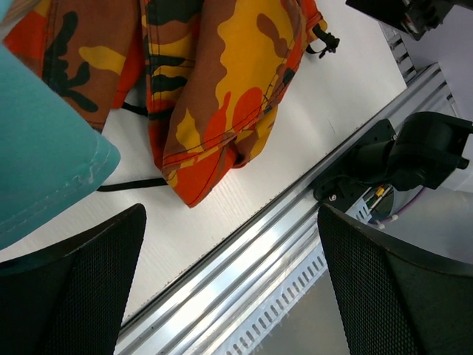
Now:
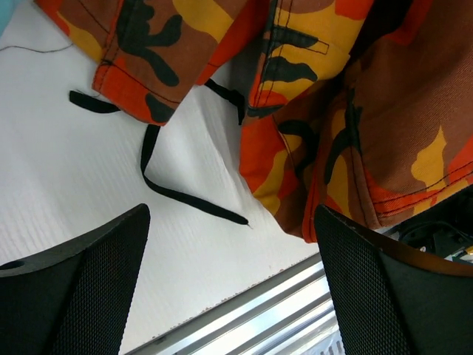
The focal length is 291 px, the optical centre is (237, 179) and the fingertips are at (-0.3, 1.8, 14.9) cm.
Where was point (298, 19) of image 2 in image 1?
[166, 48]
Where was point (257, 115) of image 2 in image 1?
[156, 118]
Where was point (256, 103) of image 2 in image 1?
[153, 109]
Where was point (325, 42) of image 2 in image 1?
[191, 59]
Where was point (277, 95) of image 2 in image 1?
[166, 101]
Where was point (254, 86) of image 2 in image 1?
[147, 98]
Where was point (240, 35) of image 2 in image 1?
[134, 67]
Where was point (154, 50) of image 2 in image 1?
[74, 89]
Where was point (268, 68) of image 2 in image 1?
[154, 83]
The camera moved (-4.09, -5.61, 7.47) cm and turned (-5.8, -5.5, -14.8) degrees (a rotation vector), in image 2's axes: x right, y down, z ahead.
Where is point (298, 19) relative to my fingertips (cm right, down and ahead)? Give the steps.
Same point in image 1: (166, 48)
Lens distortion: small
Corrected for the turn = (166, 48) rotated by (5.8, 5.5, 14.8) degrees = (233, 2)
Shift in x = 233 − 298 = -65 px
Pixels from centre = 233 − 237 = -4 px
Depth = (focal length × move right − pixels from centre × move ahead) / shift = (291 × (-4.09) − (-4) × 7.47) / (-65) = (-1190.19 − (-29.88)) / (-65) = -1160.31 / (-65) = 17.9 cm
Right of the camera = (x − centre x) × depth / focal length = (298 − 237) × 17.9 / 291 = 3.8 cm
Down from the camera = (y − centre y) × depth / focal length = (19 − 179) × 17.9 / 291 = -9.8 cm
Offset = (right, down, depth) − fingertips = (3.8, -9.8, 17.9) − (-0.3, 1.8, 14.9) = (4.1, -11.6, 3.0) cm
Between the fingers? no
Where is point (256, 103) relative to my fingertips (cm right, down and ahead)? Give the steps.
Same point in image 1: (153, 109)
Lens distortion: small
Corrected for the turn = (153, 109) rotated by (5.8, 5.5, 14.8) degrees = (205, 63)
Shift in x = 205 − 256 = -51 px
Pixels from centre = 205 − 237 = -32 px
Depth = (focal length × move right − pixels from centre × move ahead) / shift = (291 × (-4.09) − (-32) × 7.47) / (-51) = (-1190.19 − (-239.04)) / (-51) = -951.15 / (-51) = 18.6 cm
Right of the camera = (x − centre x) × depth / focal length = (256 − 237) × 18.6 / 291 = 1.2 cm
Down from the camera = (y − centre y) × depth / focal length = (103 − 179) × 18.6 / 291 = -4.9 cm
Offset = (right, down, depth) − fingertips = (1.2, -4.9, 18.6) − (-0.3, 1.8, 14.9) = (1.5, -6.7, 3.7) cm
Between the fingers? no
